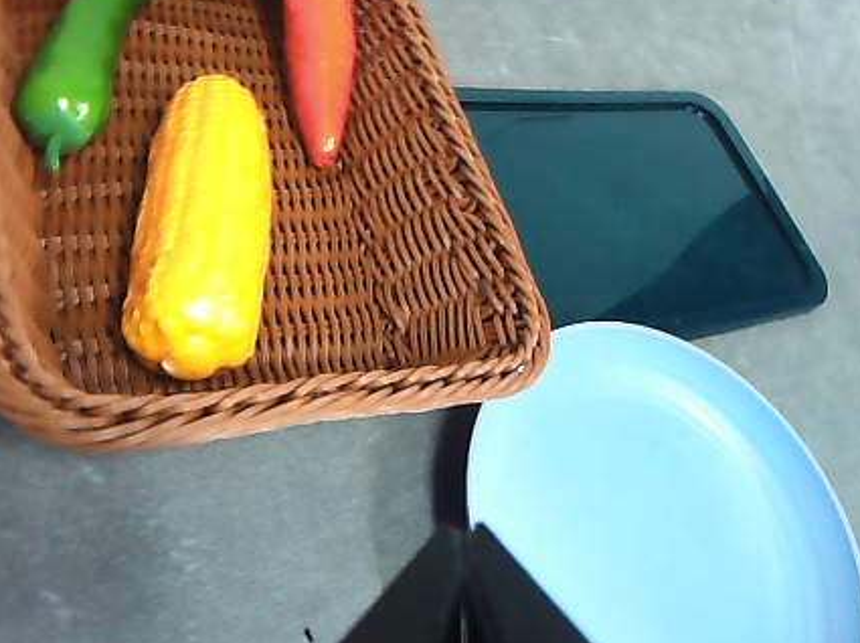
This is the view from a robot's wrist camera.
<question>does the gripper's pointing line pass within 2 cm of the basket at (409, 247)</question>
<answer>no</answer>
<question>How much up or down, in gripper terms, separates the jaws' aim from the green pepper?</question>
<answer>up 5.2 cm</answer>
<question>how much do we shift the wrist sideways to center the fingers on the corn</question>
<answer>left 9.0 cm</answer>
<question>Does reaching the green pepper mean moving the hand left or right?</question>
<answer>left</answer>
<question>12 cm forward along the gripper axis — would that still leave it short of the green pepper?</question>
<answer>yes</answer>
<question>Quick check: fingertips to the corn, along the approach axis, how far?</question>
<answer>roughly 20.4 cm</answer>
